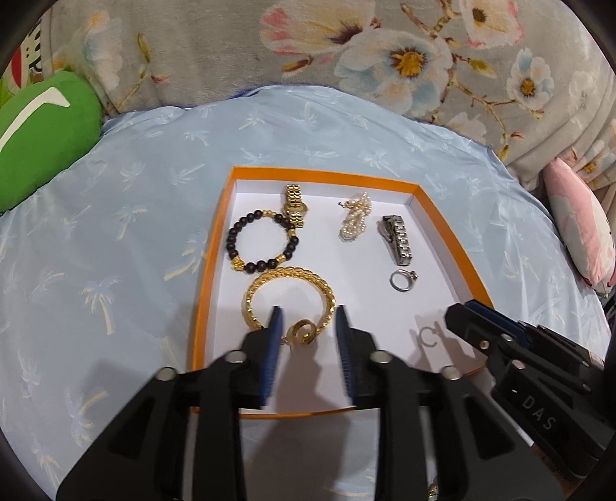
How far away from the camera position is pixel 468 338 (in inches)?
4.27

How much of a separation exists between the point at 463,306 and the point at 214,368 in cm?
13.8

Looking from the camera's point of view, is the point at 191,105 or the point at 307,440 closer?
the point at 307,440

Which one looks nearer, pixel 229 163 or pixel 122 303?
pixel 122 303

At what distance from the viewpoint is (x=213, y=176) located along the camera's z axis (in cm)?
24.0

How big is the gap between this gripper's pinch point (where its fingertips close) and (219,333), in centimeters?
5.8

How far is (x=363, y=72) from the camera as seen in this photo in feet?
1.074

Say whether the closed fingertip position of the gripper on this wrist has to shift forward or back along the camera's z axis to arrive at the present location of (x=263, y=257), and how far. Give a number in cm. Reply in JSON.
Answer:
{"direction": "forward", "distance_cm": 5.1}

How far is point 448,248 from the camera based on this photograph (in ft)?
0.658

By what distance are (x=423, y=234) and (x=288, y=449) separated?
231 millimetres

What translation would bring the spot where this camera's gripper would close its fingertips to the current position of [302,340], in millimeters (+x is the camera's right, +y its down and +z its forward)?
(-4, 22, 11)

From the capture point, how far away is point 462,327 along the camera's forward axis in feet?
0.383

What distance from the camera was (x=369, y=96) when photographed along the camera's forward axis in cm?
36.8

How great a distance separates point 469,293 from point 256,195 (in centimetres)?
22.1

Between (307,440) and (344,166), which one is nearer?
(307,440)

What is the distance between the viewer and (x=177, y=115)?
32.2 cm

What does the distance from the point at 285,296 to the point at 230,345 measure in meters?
0.051

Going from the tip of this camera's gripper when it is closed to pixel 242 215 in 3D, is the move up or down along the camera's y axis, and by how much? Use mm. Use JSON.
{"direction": "up", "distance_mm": 67}

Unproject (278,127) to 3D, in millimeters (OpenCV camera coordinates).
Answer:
(-44, -181, 315)

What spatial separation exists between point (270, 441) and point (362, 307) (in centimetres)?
11.1

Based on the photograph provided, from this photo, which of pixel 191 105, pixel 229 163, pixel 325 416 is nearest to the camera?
pixel 325 416

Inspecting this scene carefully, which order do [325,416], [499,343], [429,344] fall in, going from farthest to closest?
[429,344], [325,416], [499,343]

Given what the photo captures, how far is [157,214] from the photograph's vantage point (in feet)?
0.630

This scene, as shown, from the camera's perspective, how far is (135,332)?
0.121 metres

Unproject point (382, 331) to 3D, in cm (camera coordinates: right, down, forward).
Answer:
(5.3, 5.7, 15.5)

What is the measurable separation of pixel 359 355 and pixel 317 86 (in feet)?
1.419

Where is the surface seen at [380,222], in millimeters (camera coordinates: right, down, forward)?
(73, -28, 230)
